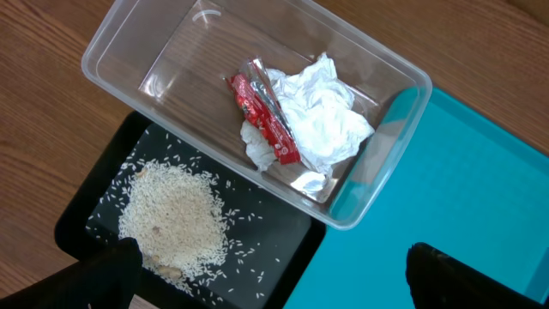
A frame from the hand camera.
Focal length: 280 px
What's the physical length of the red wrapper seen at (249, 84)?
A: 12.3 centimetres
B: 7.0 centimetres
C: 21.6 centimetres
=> A
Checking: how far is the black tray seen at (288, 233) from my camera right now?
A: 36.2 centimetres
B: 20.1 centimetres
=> A
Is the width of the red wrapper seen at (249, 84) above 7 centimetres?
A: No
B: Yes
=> A
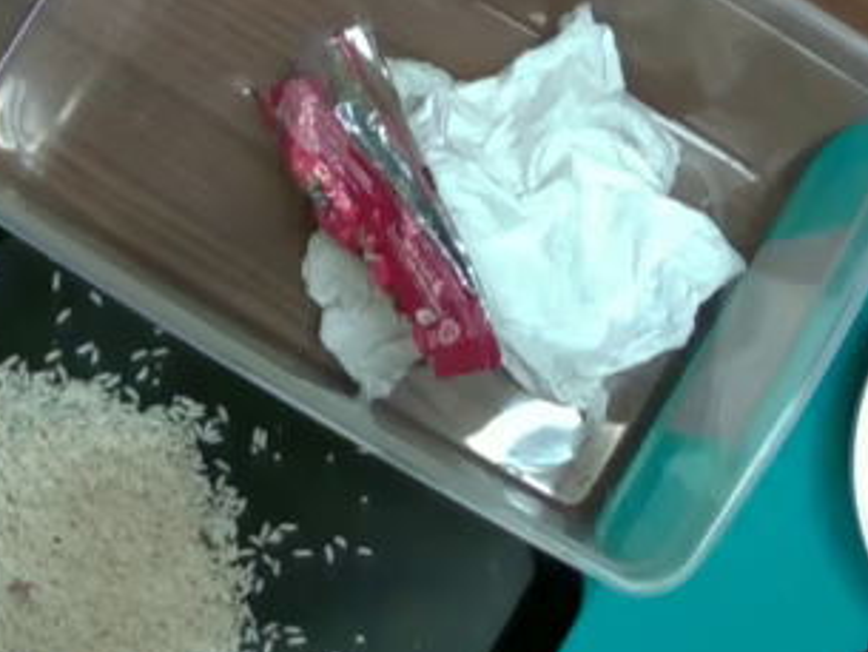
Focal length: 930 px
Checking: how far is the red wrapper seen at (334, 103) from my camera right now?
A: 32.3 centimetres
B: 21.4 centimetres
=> A
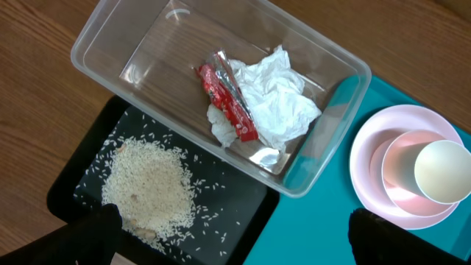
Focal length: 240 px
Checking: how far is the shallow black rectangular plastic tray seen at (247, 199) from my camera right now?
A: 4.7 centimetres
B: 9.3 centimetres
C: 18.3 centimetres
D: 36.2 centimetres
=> D
